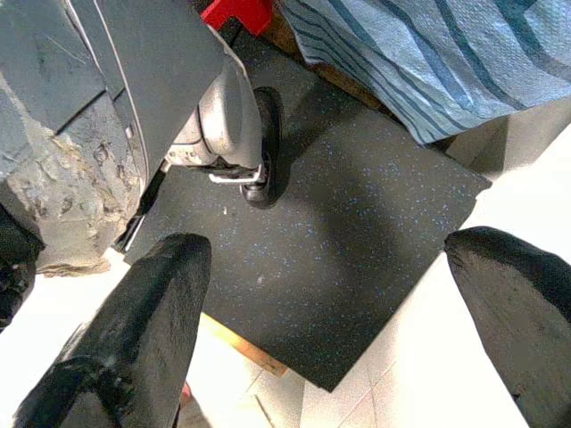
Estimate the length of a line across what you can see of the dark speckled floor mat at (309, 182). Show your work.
True span ≈ 47.4 cm
Edges: (221, 324), (360, 103)
Span in pixels = √((360 - 221)² + (324 - 103)²) = 261 px
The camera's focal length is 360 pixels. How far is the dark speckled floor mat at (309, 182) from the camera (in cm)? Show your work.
Distance = focal length × true span / span in pixels = 360 × 47.4 / 261 = 65.4 cm
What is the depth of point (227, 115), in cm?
26.2
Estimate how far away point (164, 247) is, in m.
0.08
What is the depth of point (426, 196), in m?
0.60
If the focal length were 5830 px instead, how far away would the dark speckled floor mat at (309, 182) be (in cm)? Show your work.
Distance = focal length × true span / span in pixels = 5830 × 47.4 / 261 = 1058.8 cm
